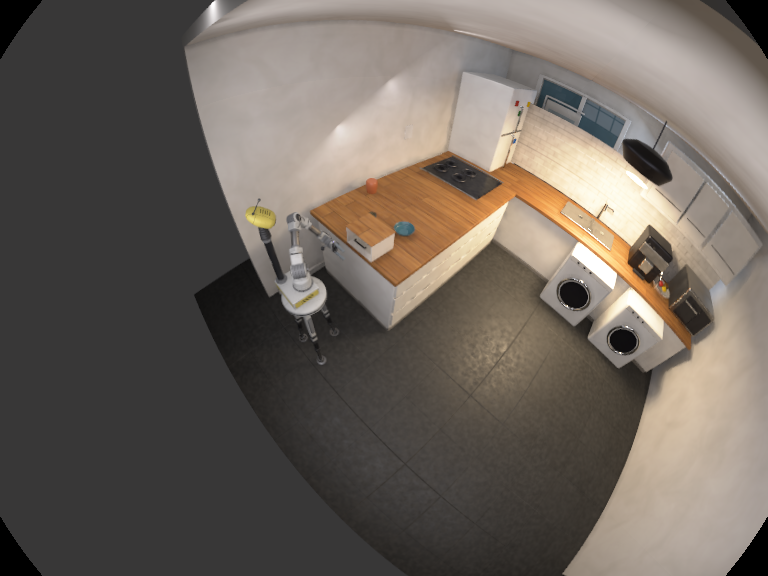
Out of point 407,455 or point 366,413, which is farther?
point 366,413

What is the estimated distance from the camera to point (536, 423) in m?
2.17

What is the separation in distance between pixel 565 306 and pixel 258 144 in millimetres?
3612

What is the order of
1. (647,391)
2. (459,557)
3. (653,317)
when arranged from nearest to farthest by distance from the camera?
(459,557) < (653,317) < (647,391)

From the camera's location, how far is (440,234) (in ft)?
7.58

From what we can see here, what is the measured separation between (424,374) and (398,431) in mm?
608

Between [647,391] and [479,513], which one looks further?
[647,391]

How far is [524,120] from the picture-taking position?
2.86m

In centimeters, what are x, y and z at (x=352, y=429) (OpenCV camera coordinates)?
(-27.7, 124.6, 213.9)

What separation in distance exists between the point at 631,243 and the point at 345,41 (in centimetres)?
406.1

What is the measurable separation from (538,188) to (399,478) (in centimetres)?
372.4

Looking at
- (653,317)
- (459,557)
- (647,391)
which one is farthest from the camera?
(647,391)

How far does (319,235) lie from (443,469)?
221.8cm

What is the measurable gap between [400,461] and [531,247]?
2.97 metres

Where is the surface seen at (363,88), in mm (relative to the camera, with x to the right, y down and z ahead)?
(-183, -1785, 1947)

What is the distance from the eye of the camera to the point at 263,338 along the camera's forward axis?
259.5 centimetres

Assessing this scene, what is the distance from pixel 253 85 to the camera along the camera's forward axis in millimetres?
1326

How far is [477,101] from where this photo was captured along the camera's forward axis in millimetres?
2608

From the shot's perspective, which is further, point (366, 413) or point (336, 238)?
point (336, 238)

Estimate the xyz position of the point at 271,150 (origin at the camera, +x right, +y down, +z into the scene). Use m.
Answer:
(-0.887, -1.084, 1.807)

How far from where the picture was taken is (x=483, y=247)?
11.456ft

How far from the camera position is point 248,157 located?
1.70m

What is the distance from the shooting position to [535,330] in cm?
281.4
